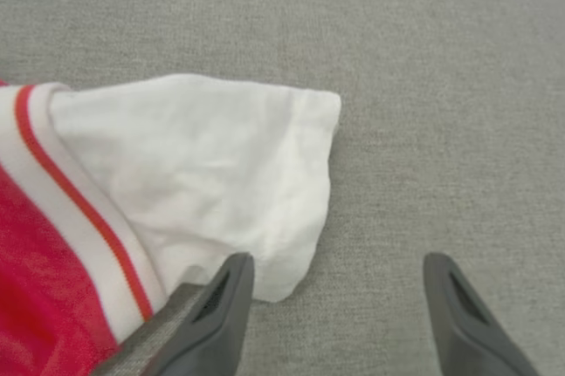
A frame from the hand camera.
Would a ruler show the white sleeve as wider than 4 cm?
Yes.
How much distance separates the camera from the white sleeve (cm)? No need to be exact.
13 cm.
